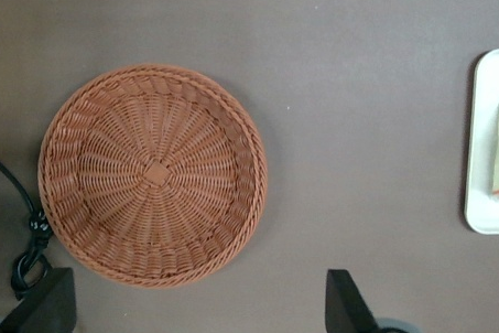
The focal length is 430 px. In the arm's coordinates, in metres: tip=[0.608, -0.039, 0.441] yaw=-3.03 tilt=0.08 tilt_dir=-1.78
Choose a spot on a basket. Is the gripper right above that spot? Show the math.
Basket: at (152, 161)
Where the gripper would land: (217, 149)
Offset right in the image ≈ -0.088 m
Offset up in the image ≈ -0.015 m
Image right, in the arm's axes = (cos(yaw), sin(yaw)) = (cos(-3.03), sin(-3.03)) = (-0.994, -0.111)
Image up, in the arm's axes = (-sin(yaw), cos(yaw)) = (0.111, -0.994)
Move = offset right × image right + offset up × image up = -0.088 × (-0.994, -0.111) + (-0.015) × (0.111, -0.994) = (0.086, 0.025) m
Goal = tip + move = (0.608, -0.039) + (0.086, 0.025) = (0.694, -0.014) m
Distance to move = √(0.086² + 0.025²) = 0.090 m
Lined up (within 0.02 m)? 0.090 ≥ 0.02, so no
